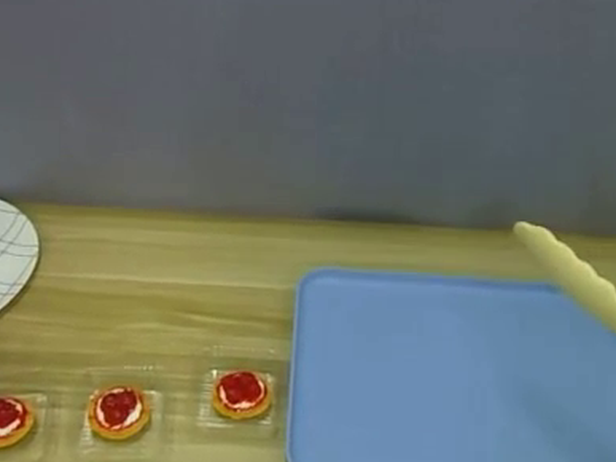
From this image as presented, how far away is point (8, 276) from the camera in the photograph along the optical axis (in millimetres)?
626

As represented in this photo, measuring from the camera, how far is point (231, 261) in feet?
2.22

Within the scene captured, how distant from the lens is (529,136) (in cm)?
81.9

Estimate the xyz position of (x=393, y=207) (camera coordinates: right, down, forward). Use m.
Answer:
(0.090, -0.028, 0.765)

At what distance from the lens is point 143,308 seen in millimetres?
624

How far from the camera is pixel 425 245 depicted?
72.0cm

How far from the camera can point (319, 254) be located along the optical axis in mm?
696

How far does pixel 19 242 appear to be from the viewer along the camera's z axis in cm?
65.6

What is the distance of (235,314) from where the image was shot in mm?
624

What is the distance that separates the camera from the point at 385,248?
709 mm
